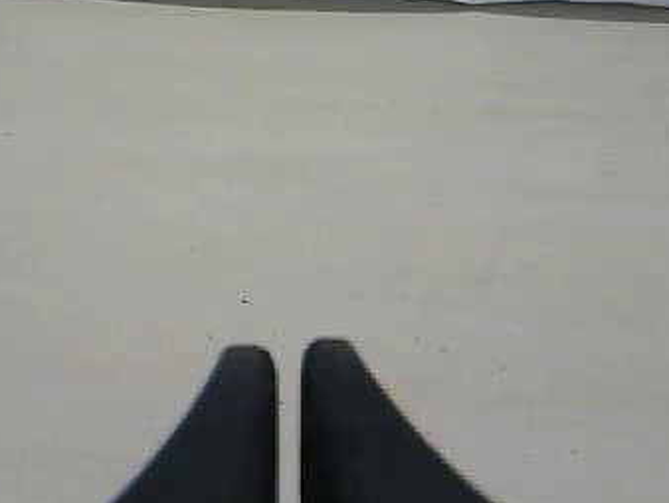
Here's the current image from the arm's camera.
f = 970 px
Q1. How far from the camera would you say the spot at pixel (137, 272) is, in m?
A1. About 0.434 meters.

Q2. the depth at the spot at pixel (20, 0), in m?
A2. 0.675 meters from the camera.

Q3. Farther one, the spot at pixel (133, 327) or the spot at pixel (143, 204)?
A3. Looks like the spot at pixel (143, 204).

Q4. Does the spot at pixel (388, 484) lie farther from the camera than the spot at pixel (353, 369)?
A4. No.

Q5. Looking at this photo, what's the depth of the spot at pixel (363, 420), in m?
A5. Looks like 0.096 meters.

Q6. Could you tell me how far apart the spot at pixel (137, 272) and the spot at pixel (363, 420) really are, in m?
A6. Just about 0.351 meters.

